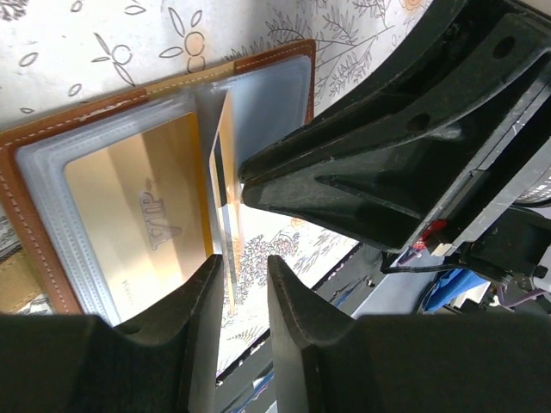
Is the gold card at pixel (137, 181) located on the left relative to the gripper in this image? Yes
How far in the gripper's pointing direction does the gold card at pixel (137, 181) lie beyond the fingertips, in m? 0.013
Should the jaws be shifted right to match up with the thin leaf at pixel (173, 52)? No
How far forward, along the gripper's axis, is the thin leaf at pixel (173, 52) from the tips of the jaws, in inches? 2.1
